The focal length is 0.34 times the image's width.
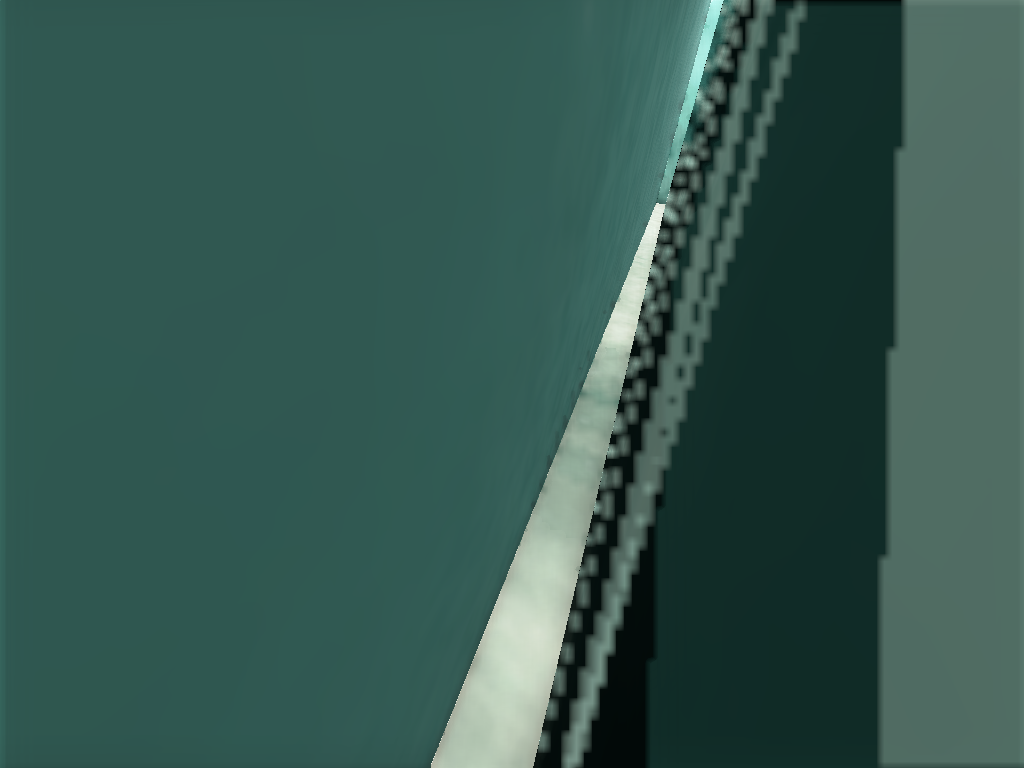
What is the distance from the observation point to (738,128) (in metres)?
0.128

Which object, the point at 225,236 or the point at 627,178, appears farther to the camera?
the point at 627,178

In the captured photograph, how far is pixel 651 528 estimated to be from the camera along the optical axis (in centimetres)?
8.7

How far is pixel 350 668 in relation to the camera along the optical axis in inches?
3.87

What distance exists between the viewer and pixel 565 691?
0.176m

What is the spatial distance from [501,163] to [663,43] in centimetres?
44.8

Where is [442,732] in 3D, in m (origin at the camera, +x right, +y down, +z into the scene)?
(-0.045, 0.224, 0.249)

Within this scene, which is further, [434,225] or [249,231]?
[434,225]

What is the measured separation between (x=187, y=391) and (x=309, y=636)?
61 millimetres

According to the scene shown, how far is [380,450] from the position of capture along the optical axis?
0.275 ft

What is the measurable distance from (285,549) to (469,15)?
101 millimetres

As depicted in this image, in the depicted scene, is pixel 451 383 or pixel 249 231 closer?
pixel 249 231

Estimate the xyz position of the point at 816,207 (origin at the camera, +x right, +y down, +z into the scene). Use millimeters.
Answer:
(36, -21, 45)

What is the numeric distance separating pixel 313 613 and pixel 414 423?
4.3 centimetres

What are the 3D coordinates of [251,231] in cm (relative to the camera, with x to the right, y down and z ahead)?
(-3.0, -1.7, 4.4)

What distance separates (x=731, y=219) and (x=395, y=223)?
0.265ft

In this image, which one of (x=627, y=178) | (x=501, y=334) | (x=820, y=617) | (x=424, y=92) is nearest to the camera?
(x=820, y=617)

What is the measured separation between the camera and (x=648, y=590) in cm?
7.4

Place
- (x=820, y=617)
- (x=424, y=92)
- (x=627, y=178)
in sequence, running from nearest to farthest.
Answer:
(x=820, y=617) < (x=424, y=92) < (x=627, y=178)

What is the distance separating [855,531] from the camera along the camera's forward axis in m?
0.025

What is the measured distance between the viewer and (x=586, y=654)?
13.9 centimetres

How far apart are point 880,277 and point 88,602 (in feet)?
0.252

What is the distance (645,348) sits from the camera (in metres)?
0.300
